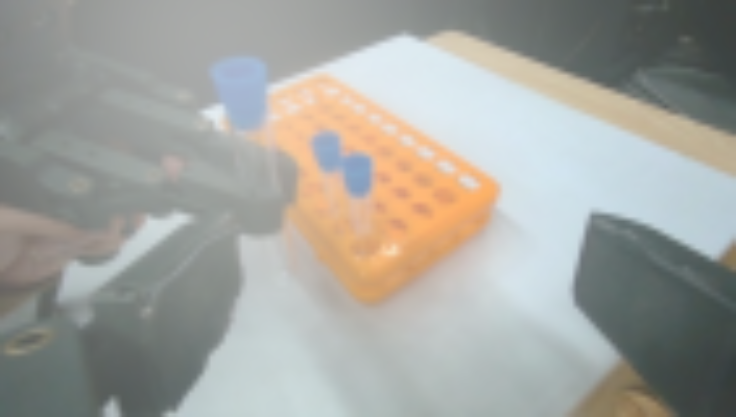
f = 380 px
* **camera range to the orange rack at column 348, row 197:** 198 mm
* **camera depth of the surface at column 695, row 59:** 1611 mm
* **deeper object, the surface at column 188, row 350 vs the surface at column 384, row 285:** The surface at column 384, row 285
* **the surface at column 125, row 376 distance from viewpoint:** 61 mm
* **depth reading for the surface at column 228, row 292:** 84 mm
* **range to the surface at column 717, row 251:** 265 mm
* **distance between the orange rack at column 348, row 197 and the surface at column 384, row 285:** 75 mm
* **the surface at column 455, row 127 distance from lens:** 396 mm
